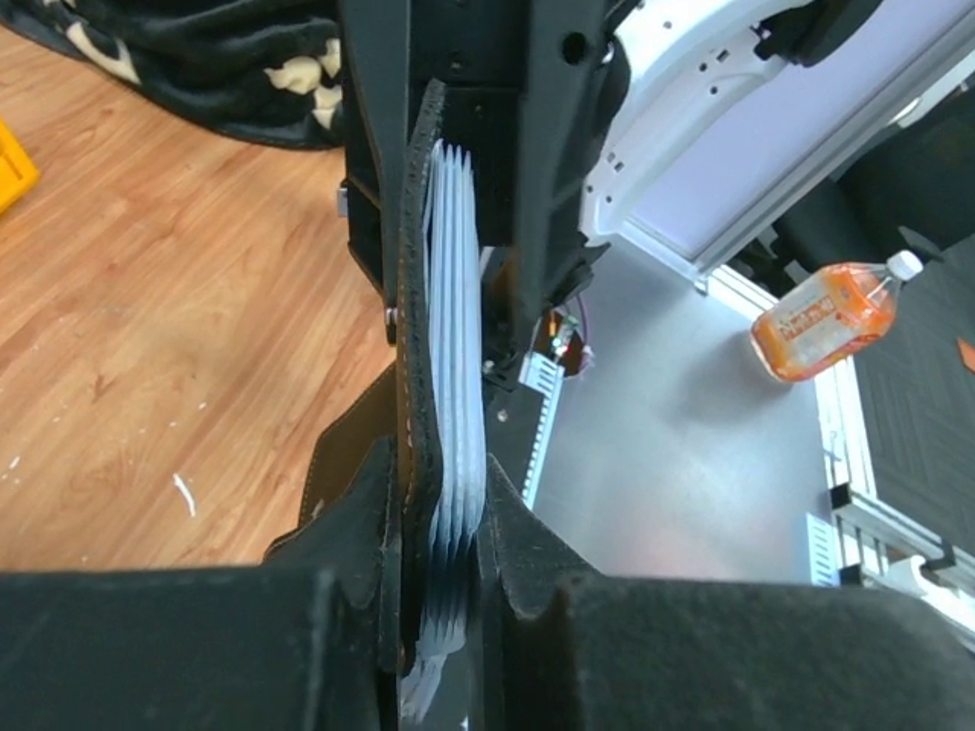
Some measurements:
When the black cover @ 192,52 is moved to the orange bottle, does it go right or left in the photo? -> Right
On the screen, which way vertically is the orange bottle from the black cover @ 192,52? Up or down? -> Down
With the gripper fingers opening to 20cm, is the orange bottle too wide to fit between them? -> No
